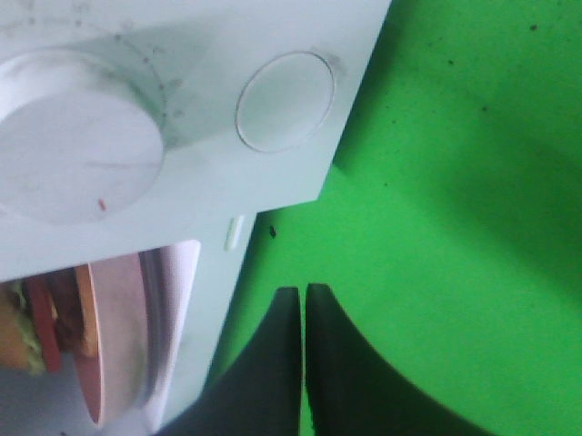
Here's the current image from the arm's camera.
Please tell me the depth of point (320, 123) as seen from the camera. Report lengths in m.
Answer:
0.145 meters
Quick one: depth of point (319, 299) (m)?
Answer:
0.107 meters
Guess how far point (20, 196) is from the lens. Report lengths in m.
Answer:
0.098 meters
